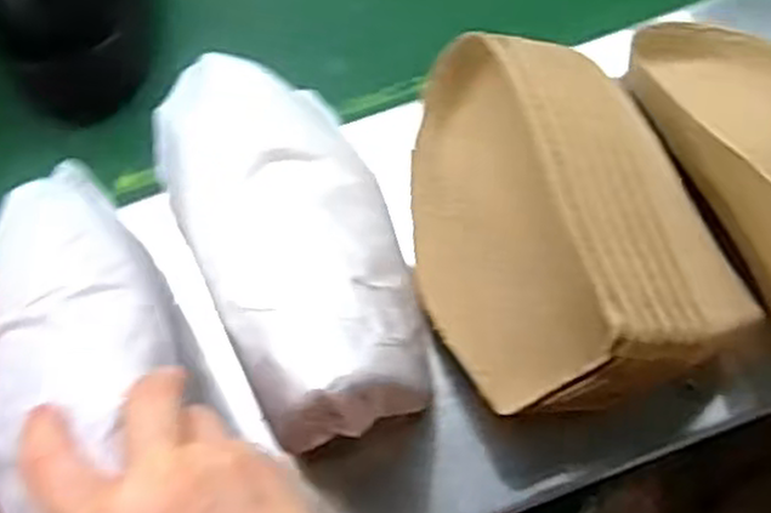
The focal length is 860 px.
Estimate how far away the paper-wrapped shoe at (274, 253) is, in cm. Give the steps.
Edges: (205, 53), (372, 428)
Actual size parallel to the image plane ≈ 19.6 cm
Apparent size = sqrt((372 - 205)^2 + (428 - 53)^2) = 411 px
Distance = focal length * actual size / apparent size = 860 * 19.6 / 411 = 41.0 cm
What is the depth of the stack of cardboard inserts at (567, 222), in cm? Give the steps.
Edges: (449, 44), (653, 384)
Actual size parallel to the image plane ≈ 18.8 cm
Apparent size = sqrt((653 - 449)^2 + (384 - 44)^2) = 397 px
Distance = focal length * actual size / apparent size = 860 * 18.8 / 397 = 40.7 cm
